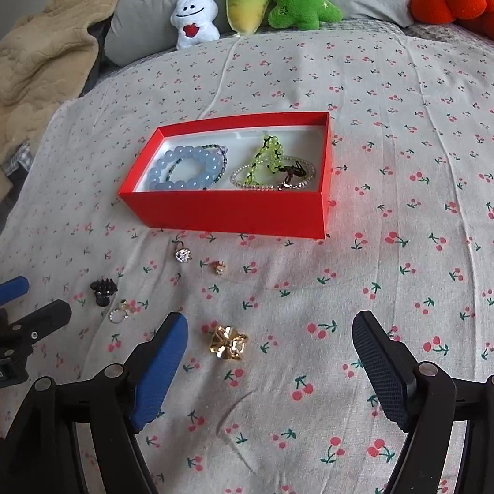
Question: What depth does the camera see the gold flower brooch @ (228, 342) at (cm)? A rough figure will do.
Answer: 18 cm

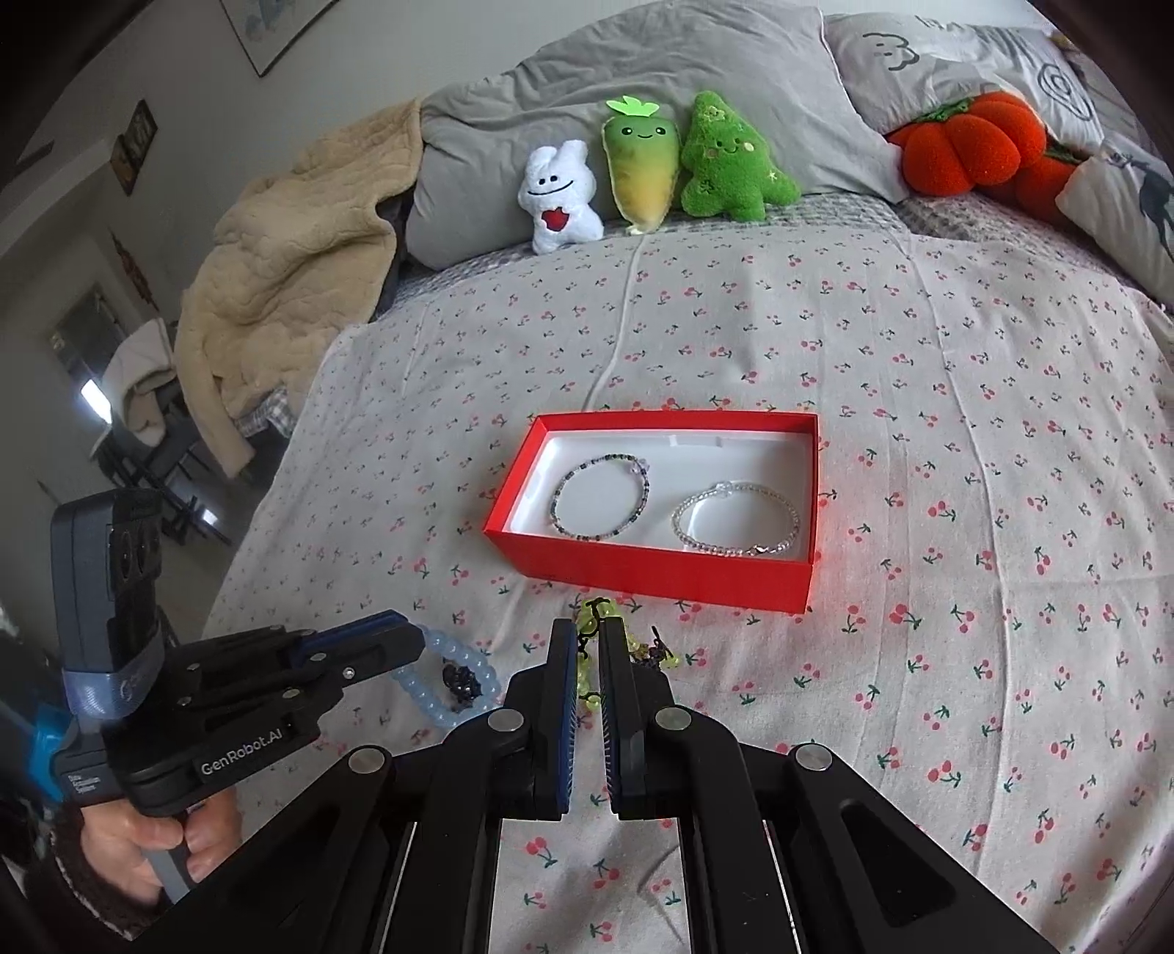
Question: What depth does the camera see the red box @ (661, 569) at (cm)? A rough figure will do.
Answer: 22 cm

